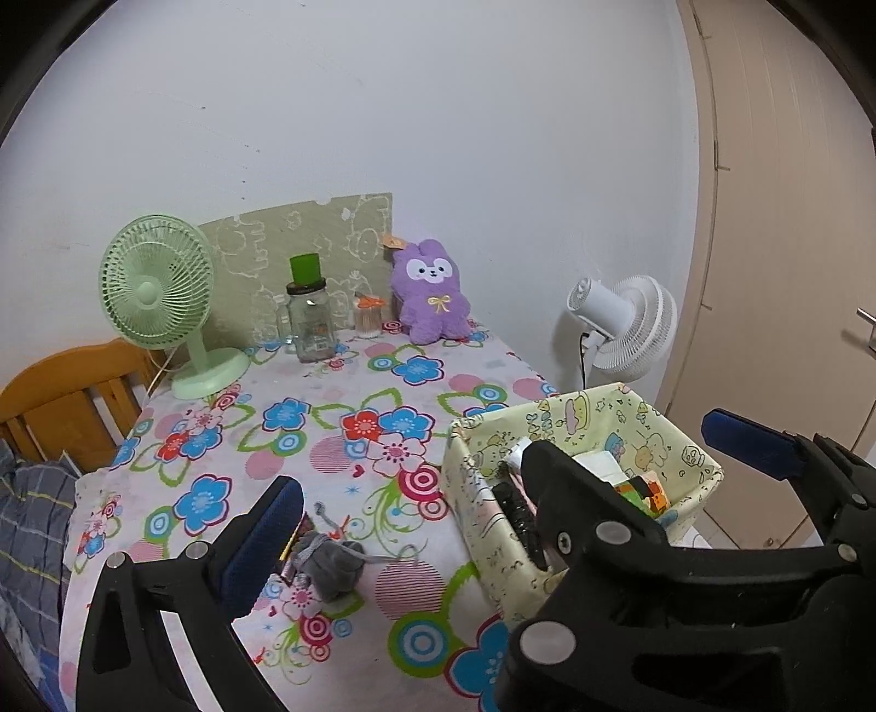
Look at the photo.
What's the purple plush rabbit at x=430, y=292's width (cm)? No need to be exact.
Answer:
13cm
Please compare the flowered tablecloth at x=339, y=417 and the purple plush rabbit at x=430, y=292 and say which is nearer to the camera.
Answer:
the flowered tablecloth
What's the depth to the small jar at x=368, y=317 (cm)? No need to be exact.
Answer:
64cm
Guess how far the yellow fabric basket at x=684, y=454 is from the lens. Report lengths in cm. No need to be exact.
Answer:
24cm
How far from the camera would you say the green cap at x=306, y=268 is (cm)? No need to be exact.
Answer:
51cm
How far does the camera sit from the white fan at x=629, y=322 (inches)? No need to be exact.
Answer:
28in
